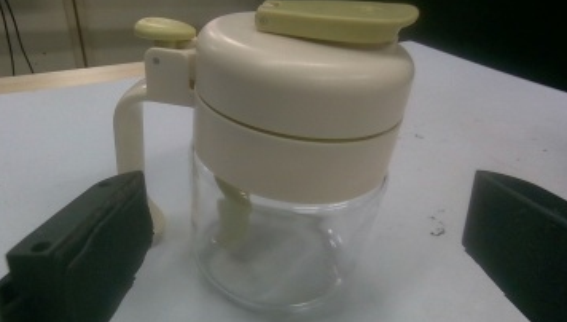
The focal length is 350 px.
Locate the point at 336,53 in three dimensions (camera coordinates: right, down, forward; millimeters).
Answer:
(16, -33, 107)

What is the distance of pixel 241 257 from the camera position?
0.140 m

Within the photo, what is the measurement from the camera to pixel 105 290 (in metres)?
0.067

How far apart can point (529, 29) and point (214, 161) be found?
90.4cm

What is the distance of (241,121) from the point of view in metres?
0.106

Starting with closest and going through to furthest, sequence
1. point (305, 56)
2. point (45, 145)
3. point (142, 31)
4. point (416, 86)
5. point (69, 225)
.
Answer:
point (69, 225)
point (305, 56)
point (142, 31)
point (45, 145)
point (416, 86)

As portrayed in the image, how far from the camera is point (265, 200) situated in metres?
0.118

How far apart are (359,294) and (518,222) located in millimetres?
115

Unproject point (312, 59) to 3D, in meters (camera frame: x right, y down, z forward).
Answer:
(0.008, -0.029, 0.101)

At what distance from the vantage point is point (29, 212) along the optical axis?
187 millimetres

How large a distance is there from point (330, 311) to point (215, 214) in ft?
0.253

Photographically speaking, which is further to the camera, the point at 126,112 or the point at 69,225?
the point at 126,112

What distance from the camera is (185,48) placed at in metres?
0.128

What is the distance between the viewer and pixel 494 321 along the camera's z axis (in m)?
0.174

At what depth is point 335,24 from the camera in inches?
4.21

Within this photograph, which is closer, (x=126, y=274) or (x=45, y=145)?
(x=126, y=274)

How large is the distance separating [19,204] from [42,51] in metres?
1.277

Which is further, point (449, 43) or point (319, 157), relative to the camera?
point (449, 43)

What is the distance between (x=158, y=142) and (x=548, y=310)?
246 mm

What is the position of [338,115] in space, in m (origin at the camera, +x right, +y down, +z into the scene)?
(0.016, -0.013, 0.101)

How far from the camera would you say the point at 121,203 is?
2.89 inches

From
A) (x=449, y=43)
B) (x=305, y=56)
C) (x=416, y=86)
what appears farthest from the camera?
(x=449, y=43)

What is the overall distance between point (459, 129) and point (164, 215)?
29.5 centimetres
